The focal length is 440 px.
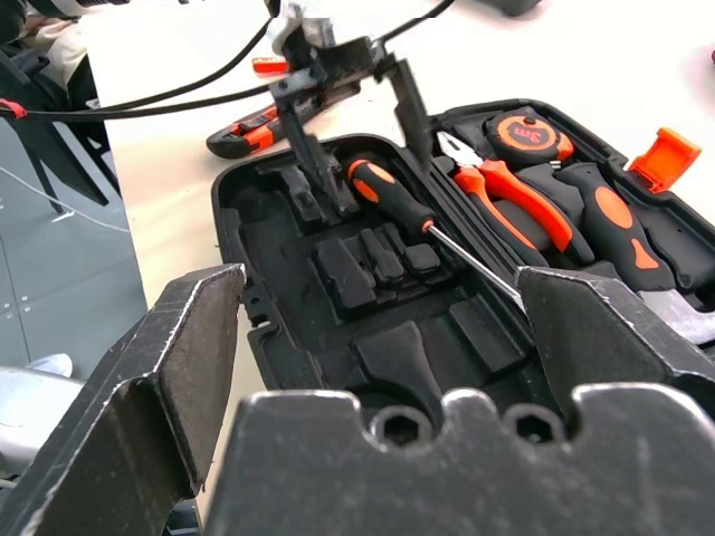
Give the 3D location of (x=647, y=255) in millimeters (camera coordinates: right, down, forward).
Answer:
(176, -6, 263)

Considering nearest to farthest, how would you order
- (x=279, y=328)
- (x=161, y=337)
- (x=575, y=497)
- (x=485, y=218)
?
(x=575, y=497) → (x=161, y=337) → (x=279, y=328) → (x=485, y=218)

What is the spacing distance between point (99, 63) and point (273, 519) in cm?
55.8

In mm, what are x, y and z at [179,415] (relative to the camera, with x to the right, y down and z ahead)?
(-24, 21, 62)

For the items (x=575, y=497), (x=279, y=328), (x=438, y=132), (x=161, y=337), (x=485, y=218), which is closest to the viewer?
(x=575, y=497)

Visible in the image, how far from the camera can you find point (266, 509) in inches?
1.51

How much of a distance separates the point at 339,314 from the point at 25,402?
0.238m

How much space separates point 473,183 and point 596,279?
0.782 feet

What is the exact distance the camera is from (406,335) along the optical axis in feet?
0.757

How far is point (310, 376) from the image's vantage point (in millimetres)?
215

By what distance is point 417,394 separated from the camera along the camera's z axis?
0.690 ft

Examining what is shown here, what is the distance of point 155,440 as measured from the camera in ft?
0.198

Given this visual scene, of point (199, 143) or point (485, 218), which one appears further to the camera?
point (199, 143)

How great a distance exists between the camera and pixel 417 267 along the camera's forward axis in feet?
0.857

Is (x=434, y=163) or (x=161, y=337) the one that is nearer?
(x=161, y=337)

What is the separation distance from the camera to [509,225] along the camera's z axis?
27.6 cm

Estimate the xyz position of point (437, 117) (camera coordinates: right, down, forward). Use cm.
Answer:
(6.8, -11.8, 35.3)

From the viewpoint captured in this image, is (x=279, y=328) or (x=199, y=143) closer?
(x=279, y=328)

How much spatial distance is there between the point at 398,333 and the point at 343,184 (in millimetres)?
131

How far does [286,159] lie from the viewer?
12.73 inches

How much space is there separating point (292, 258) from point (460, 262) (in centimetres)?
10.5

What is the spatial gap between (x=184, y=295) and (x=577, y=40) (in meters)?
0.584

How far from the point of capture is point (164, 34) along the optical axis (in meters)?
0.518
